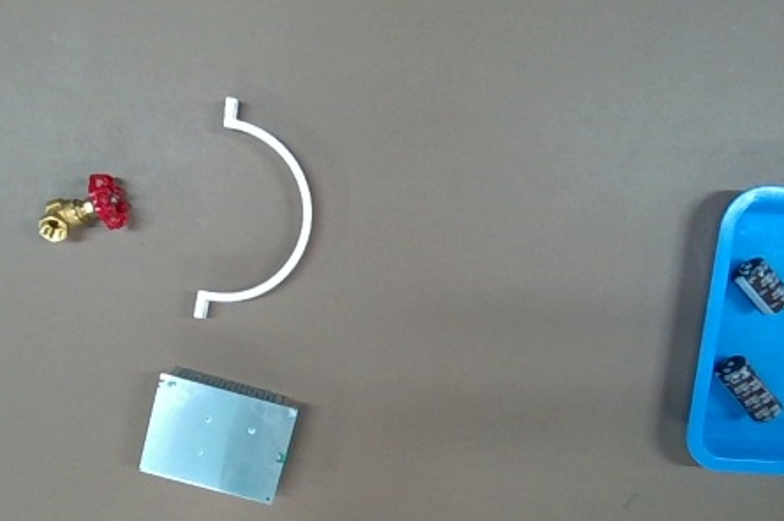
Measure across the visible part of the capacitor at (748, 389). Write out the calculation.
Real size ≈ 7.3 cm
Opposite edges: (723, 358), (773, 419)
Apparent size = √((773 - 723)² + (419 - 358)²) = 79 px
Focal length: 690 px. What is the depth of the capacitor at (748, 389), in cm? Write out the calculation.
Distance from the camera = focal length · real size / apparent size = 690 · 7.3 / 79 = 63.8 cm
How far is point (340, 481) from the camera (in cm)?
68.0
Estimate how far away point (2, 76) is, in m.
0.61
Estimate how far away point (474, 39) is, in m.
0.60
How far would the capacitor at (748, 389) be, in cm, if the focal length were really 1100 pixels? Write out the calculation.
Distance from the camera = focal length · real size / apparent size = 1100 · 7.3 / 79 = 101.6 cm
